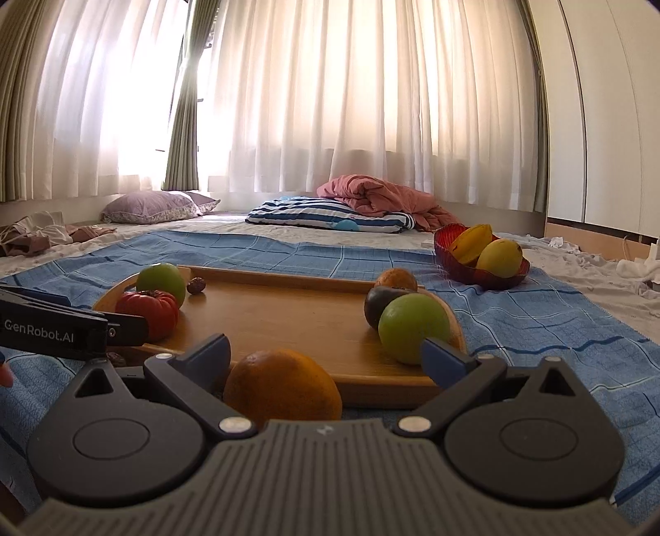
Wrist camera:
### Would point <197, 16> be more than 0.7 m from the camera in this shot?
yes

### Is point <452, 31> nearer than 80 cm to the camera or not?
no

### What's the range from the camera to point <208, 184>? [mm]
1823 mm

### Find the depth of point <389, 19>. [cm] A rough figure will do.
148 cm

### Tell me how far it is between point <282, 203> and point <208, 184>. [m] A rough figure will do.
0.74 m

